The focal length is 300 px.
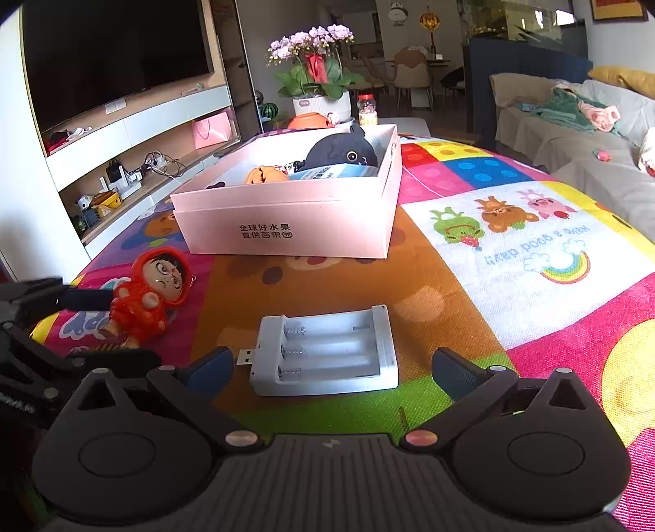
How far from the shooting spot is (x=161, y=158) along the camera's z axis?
187.4cm

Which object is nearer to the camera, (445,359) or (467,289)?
(445,359)

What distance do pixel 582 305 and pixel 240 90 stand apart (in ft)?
9.90

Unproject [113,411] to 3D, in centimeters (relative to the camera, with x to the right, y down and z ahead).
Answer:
(-5.2, 3.2, 5.3)

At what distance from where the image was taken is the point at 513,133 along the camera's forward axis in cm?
126.7

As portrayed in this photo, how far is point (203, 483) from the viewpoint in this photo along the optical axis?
0.134 ft

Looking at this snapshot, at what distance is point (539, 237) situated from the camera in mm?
223

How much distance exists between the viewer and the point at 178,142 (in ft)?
6.71

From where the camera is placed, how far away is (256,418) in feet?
0.48

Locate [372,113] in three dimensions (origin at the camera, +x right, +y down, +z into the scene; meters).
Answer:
(0.172, -0.706, 1.177)

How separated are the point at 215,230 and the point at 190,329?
98mm

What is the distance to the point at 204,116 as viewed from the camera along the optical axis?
210.7 cm

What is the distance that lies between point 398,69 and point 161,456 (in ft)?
13.31

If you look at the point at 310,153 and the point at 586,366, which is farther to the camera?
the point at 310,153

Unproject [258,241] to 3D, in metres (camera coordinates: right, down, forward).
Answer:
(-0.064, -0.031, 0.257)

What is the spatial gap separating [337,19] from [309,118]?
5925 mm

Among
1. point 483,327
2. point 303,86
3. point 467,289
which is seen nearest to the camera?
point 483,327

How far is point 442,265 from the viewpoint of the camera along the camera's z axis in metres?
0.22

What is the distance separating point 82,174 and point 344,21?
5.83 meters

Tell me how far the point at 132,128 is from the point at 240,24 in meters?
1.63

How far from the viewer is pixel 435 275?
215 millimetres

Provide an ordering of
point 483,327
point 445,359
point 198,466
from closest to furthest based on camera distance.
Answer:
point 198,466 → point 445,359 → point 483,327
